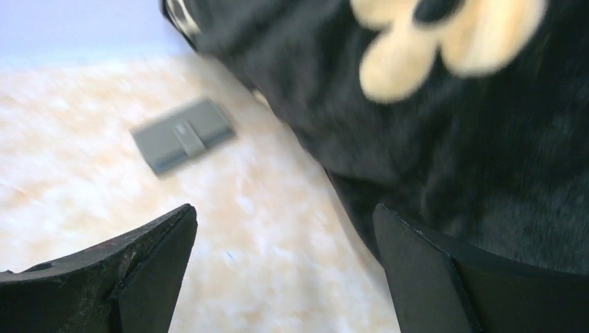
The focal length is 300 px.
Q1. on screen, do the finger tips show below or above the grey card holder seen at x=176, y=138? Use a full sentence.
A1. The finger tips appear below the grey card holder seen at x=176, y=138 in the image.

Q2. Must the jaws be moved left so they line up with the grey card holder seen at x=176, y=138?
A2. Yes.

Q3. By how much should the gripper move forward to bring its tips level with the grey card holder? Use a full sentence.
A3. Along the gripper's pointing direction, the grey card holder lies ahead of the fingertips by 172 mm.

